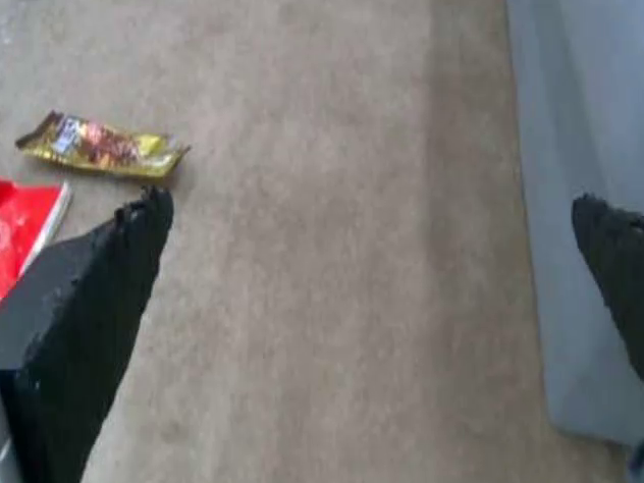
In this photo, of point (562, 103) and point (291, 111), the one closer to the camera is point (562, 103).
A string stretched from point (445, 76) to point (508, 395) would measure 36.2 cm.
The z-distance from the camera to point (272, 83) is 67.4 cm.
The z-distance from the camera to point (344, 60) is 70.1 cm.
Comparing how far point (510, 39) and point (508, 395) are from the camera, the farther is point (510, 39).
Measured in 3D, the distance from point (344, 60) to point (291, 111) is 11.3 cm.
